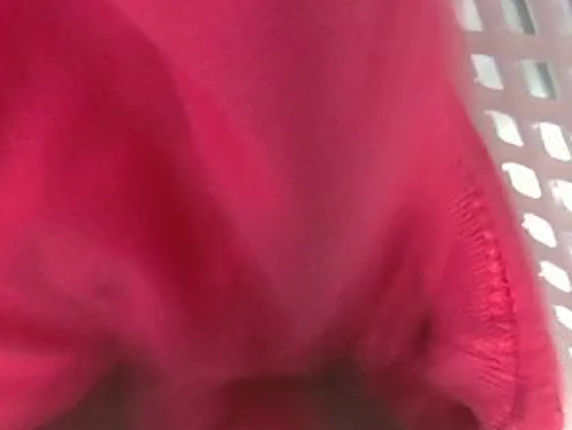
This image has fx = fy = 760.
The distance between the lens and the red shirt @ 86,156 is 4.7 in.
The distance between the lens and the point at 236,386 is 5.2 in.
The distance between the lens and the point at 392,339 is 5.1 in.
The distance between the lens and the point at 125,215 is 4.8 in.
